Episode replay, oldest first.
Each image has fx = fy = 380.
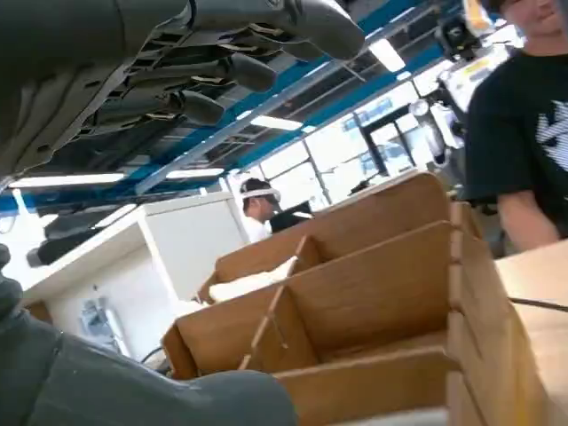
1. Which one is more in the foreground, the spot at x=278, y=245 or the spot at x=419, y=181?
spot at x=419, y=181
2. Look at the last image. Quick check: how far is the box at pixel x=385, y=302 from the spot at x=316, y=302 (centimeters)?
3.9
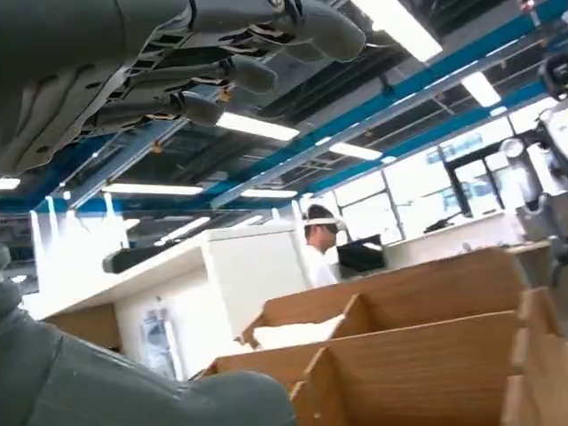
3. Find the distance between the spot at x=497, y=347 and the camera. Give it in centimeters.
16.8
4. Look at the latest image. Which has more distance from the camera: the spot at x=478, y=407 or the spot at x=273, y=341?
spot at x=273, y=341
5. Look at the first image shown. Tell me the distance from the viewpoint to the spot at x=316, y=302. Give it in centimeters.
22.2
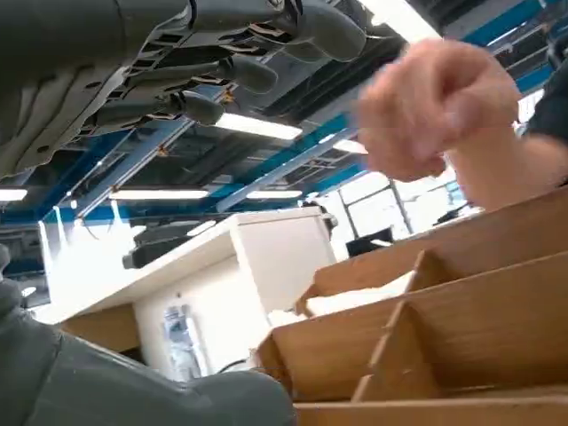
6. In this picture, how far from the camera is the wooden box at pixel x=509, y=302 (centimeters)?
17.4
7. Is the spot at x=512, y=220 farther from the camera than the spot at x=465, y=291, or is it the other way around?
spot at x=512, y=220
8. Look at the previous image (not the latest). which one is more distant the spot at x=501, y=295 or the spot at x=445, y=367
spot at x=501, y=295
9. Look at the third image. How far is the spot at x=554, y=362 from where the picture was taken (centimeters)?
16.7
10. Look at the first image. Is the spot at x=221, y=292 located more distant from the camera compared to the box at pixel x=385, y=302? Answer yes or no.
Yes.
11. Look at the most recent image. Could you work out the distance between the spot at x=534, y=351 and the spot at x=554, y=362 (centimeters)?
0.8
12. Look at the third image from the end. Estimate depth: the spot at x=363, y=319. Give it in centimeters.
21.4
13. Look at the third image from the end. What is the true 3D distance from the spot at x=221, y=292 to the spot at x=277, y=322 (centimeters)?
8.9
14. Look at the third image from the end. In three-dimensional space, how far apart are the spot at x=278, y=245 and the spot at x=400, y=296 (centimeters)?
10.4
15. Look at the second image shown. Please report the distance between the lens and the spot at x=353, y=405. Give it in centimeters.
20.9
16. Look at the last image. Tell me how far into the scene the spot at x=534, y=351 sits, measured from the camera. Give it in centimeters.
17.0
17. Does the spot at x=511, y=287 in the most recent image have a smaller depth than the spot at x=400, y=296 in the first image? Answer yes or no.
Yes.
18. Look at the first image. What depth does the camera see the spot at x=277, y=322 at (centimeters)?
21.0
